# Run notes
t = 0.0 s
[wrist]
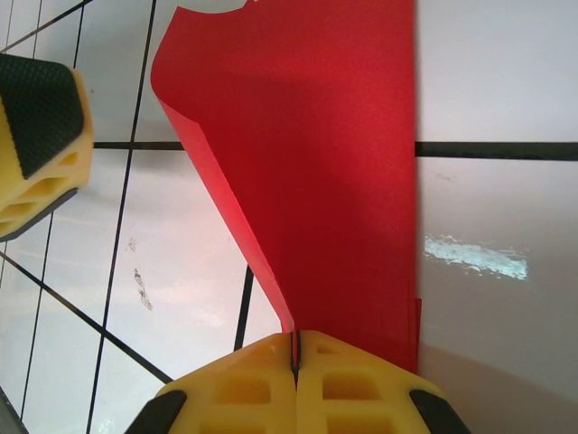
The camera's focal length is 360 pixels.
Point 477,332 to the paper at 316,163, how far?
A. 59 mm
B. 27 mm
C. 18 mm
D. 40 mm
A.
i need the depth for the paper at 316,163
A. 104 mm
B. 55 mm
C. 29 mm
A.
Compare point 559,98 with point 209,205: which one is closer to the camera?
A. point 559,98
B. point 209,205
A.
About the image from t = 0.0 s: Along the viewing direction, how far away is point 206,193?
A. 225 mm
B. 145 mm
B.
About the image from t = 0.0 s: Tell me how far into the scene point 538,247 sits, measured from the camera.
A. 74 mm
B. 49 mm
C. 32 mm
A.
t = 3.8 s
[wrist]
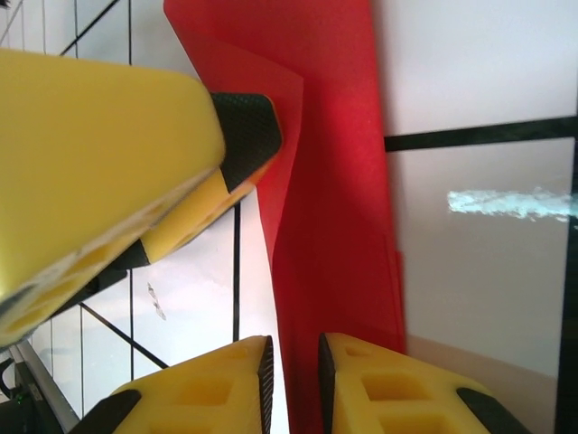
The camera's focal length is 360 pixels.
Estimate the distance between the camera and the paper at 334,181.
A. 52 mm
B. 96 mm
B.
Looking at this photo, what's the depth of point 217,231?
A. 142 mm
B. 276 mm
A.
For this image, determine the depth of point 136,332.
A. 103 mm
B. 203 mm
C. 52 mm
B.
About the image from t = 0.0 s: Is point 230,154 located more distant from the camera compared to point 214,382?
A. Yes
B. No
A.
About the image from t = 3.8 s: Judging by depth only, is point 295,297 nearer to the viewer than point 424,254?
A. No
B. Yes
A.
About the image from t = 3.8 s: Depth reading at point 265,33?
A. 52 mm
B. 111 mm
B.
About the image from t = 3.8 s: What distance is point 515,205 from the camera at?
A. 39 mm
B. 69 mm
B.
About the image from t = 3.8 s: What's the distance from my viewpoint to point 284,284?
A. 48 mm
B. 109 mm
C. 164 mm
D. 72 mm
B.
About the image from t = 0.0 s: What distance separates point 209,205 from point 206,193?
6 mm.
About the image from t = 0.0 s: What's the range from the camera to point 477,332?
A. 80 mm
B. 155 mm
A.
